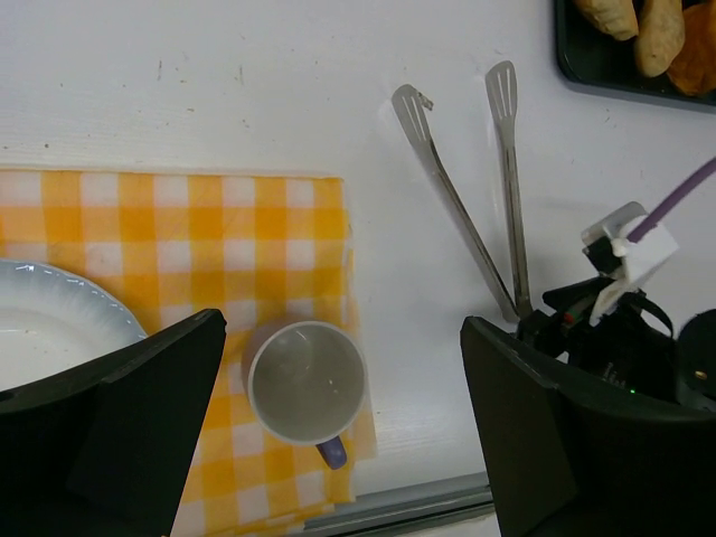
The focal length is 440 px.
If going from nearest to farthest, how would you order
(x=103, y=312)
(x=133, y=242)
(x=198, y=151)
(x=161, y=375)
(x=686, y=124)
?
(x=161, y=375) → (x=103, y=312) → (x=133, y=242) → (x=198, y=151) → (x=686, y=124)

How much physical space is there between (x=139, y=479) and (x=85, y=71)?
1.136 ft

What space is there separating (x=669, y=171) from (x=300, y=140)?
1.618 feet

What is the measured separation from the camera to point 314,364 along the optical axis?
0.357 meters

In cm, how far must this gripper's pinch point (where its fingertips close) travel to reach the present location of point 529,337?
21.3

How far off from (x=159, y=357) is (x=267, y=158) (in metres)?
0.303

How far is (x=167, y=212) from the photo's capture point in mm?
334

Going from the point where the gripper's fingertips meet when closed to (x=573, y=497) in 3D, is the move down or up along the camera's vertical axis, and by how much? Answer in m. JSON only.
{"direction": "down", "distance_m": 0.021}

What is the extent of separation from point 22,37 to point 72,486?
0.374 meters

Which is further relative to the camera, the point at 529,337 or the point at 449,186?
the point at 449,186

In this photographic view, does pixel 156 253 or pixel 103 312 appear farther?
pixel 156 253

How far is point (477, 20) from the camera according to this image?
0.460 meters

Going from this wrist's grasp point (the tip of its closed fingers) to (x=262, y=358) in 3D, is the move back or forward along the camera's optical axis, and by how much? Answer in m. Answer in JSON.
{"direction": "forward", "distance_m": 0.205}

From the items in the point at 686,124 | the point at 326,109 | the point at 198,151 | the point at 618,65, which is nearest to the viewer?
the point at 198,151

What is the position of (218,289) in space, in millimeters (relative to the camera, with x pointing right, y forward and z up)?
(-113, 356, -13)

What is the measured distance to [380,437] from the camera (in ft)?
1.363

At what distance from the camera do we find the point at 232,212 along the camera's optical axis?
34.9 centimetres

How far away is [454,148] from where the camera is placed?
17.66 inches

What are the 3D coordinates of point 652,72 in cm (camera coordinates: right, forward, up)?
(34.4, 50.7, 23.4)

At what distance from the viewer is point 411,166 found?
0.430m

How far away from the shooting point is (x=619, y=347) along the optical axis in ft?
1.043

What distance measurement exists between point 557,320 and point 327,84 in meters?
0.281

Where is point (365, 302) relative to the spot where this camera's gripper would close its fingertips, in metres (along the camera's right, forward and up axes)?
(0.013, 0.262, -0.011)

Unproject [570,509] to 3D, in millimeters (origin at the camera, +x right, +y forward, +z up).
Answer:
(37, 75, -41)

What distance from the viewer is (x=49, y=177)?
12.07 inches

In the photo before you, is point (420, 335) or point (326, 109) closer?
point (326, 109)

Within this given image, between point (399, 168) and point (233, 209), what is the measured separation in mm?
167
